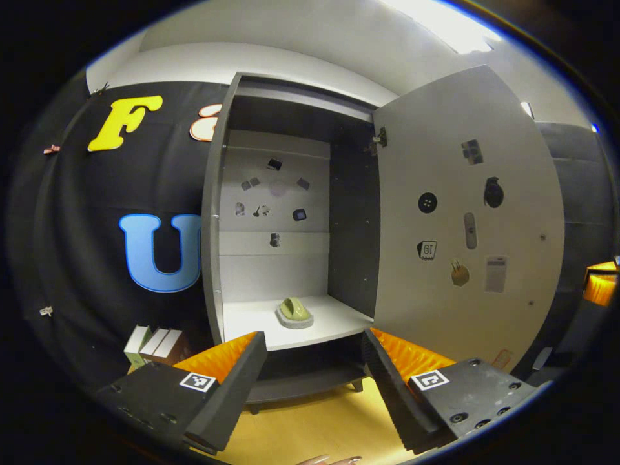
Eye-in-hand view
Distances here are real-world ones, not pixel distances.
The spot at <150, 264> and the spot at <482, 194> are 90.4 centimeters apart.
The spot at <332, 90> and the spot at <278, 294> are 72.2 centimeters apart.
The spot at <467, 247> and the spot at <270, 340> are 41.7 centimeters apart.
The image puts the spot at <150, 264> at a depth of 56.1 centimeters.
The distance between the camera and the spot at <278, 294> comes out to 65.6 centimeters.
